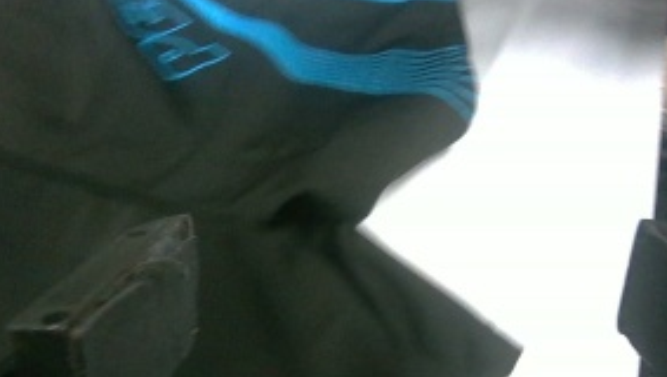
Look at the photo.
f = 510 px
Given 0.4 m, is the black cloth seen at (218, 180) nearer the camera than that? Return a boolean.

true

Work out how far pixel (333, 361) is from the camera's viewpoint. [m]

0.191 m

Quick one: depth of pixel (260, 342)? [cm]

19.3 cm

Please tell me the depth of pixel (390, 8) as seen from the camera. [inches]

13.1 in

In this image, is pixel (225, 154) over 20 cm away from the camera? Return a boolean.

true

